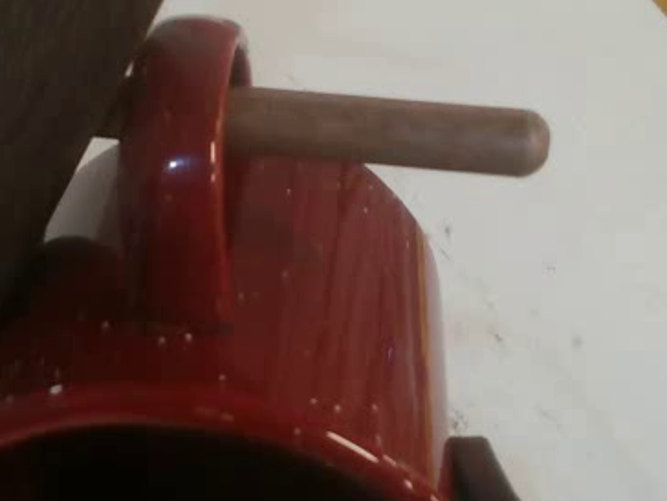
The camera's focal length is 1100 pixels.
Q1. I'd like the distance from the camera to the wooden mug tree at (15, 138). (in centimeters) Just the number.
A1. 15.6

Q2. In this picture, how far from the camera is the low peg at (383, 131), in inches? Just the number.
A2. 6.4

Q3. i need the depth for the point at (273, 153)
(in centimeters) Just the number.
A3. 16.6

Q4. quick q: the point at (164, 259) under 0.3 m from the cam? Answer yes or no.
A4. yes

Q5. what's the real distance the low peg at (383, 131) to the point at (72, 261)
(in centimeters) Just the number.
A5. 5.2

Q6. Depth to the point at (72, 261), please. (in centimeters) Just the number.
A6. 17.2

